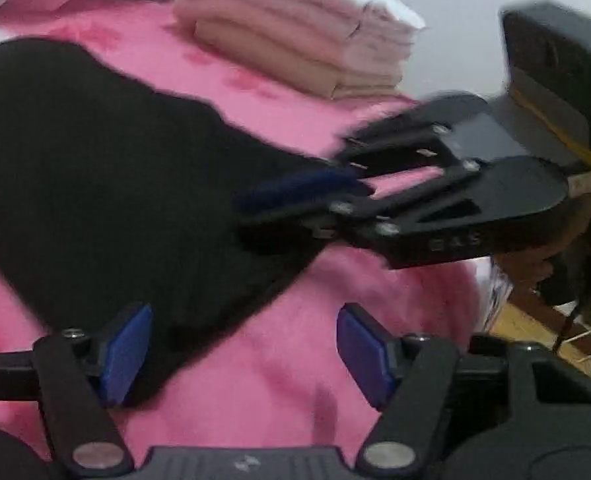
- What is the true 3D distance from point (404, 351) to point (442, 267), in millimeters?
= 192
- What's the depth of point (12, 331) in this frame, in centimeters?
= 14.1
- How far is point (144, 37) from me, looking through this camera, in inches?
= 22.2
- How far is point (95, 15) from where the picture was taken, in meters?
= 0.572
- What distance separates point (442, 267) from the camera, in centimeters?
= 28.9
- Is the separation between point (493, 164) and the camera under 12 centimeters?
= no
